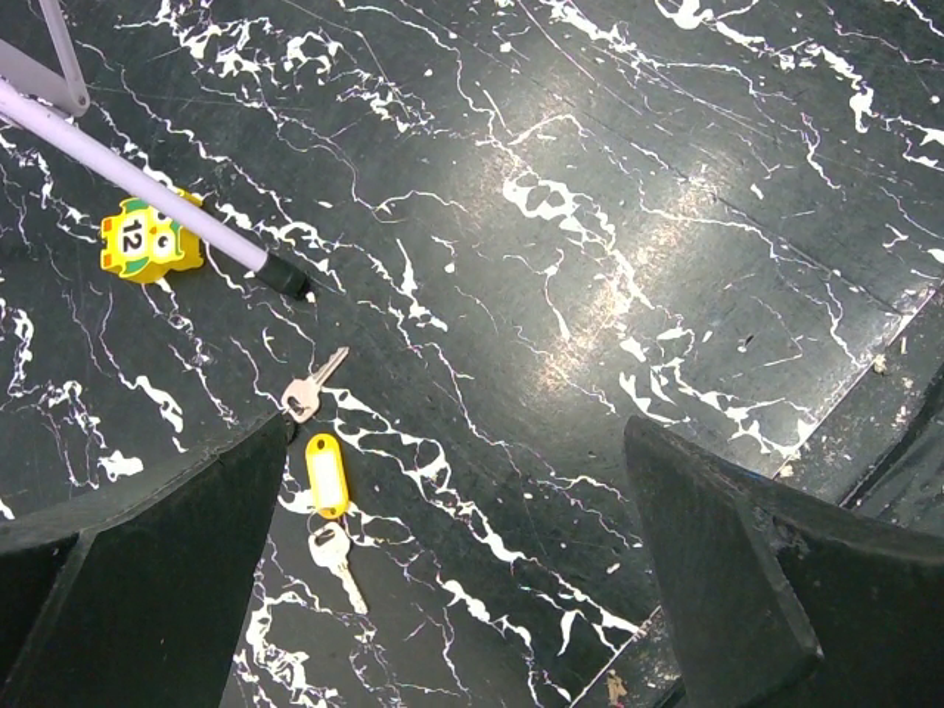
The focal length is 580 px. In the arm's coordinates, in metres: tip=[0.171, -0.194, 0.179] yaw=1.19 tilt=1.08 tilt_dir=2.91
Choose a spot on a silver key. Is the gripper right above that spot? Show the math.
Silver key: pixel (329, 545)
Where the gripper would land: (542, 448)
Error right in the picture ≈ -0.123 m
Error up in the picture ≈ -0.054 m
Picture right, in the arm's axes = (cos(yaw), sin(yaw)) = (cos(1.19), sin(1.19)) = (0.372, 0.928)
Picture up, in the arm's axes = (-sin(yaw), cos(yaw)) = (-0.928, 0.372)
Move = error right × picture right + error up × picture up = -0.123 × (0.372, 0.928) + (-0.054) × (-0.928, 0.372) = (0.004, -0.134) m
Target = tip + move = (0.171, -0.194) + (0.004, -0.134) = (0.175, -0.328) m
Length of the move = √(0.004² + (-0.134)²) = 0.134 m
Lined up (within 0.02 m)? 0.134 ≥ 0.02, so no
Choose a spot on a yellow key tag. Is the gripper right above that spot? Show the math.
Yellow key tag: pixel (322, 450)
Where the gripper would land: (542, 448)
Error right in the picture ≈ -0.128 m
Error up in the picture ≈ -0.001 m
Picture right, in the arm's axes = (cos(yaw), sin(yaw)) = (cos(1.19), sin(1.19)) = (0.372, 0.928)
Picture up, in the arm's axes = (-sin(yaw), cos(yaw)) = (-0.928, 0.372)
Move = error right × picture right + error up × picture up = -0.128 × (0.372, 0.928) + (-0.001) × (-0.928, 0.372) = (-0.047, -0.119) m
Target = tip + move = (0.171, -0.194) + (-0.047, -0.119) = (0.124, -0.313) m
Length of the move = √((-0.047)² + (-0.119)²) = 0.128 m
Lined up (within 0.02 m)? 0.128 ≥ 0.02, so no
